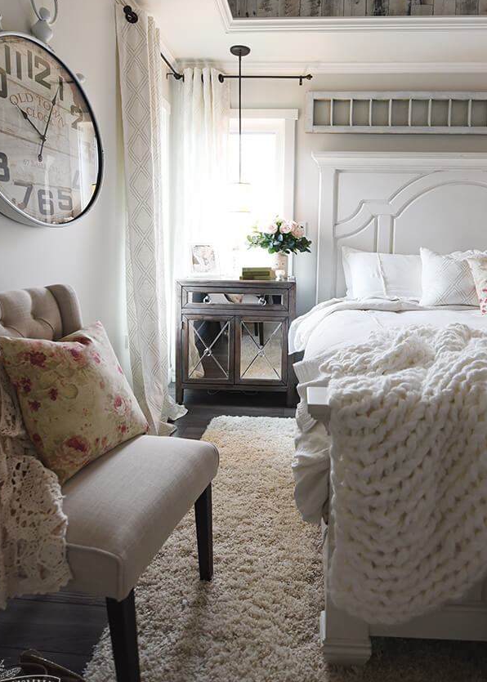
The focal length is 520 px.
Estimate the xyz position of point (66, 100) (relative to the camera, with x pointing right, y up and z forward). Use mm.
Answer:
(-725, 985, 2092)

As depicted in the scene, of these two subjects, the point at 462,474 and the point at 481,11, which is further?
the point at 481,11

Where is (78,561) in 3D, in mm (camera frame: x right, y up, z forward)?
(-351, -466, 1147)

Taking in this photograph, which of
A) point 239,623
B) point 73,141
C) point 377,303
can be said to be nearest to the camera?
point 239,623

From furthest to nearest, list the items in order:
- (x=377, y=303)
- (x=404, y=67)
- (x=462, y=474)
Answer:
1. (x=404, y=67)
2. (x=377, y=303)
3. (x=462, y=474)

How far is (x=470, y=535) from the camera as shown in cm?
112

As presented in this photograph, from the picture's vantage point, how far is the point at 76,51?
7.48ft

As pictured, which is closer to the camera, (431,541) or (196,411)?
(431,541)

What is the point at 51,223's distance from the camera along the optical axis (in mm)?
2043

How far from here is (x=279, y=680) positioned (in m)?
1.35

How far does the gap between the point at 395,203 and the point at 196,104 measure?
1596 millimetres

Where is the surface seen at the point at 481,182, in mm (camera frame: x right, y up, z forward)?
(1683, 1121, 3584)

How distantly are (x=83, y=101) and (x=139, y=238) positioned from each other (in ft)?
2.67

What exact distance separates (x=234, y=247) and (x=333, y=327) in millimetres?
1678

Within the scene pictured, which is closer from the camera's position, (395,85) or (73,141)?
(73,141)

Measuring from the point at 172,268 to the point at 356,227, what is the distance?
138cm

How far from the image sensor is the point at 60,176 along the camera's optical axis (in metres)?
2.08

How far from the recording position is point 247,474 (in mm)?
2452

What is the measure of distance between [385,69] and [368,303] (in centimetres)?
185

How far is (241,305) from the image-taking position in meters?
3.40

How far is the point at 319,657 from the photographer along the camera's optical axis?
4.67 ft

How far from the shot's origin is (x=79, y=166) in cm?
224

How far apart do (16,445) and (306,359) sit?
3.88 feet
